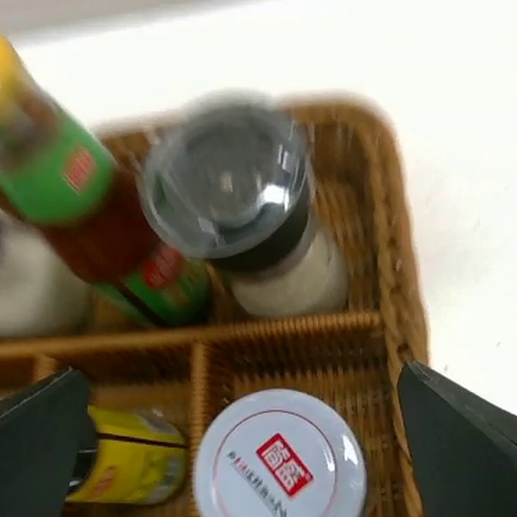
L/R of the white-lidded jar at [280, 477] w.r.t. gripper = Right.
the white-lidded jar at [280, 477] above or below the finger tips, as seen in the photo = Below.
